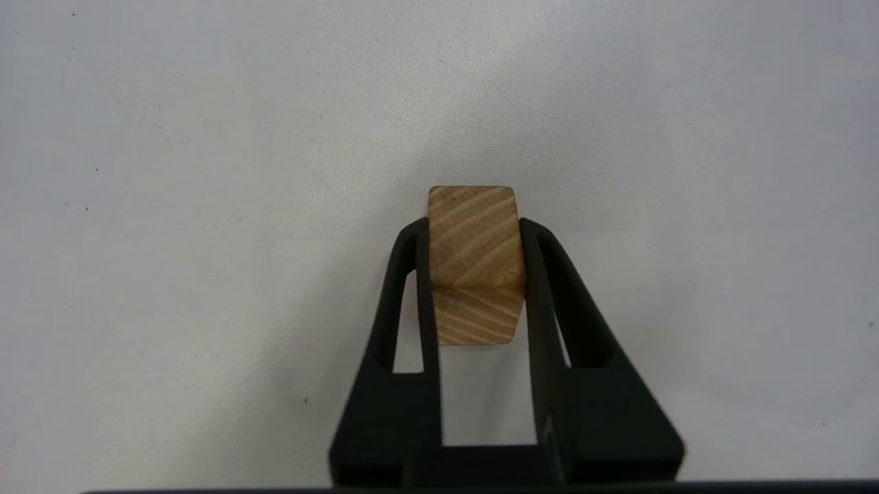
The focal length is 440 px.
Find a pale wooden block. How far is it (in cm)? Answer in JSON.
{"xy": [477, 259], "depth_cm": 10.8}
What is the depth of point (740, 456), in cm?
14.8
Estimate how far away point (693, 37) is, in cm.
12.7
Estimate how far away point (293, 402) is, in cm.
13.9
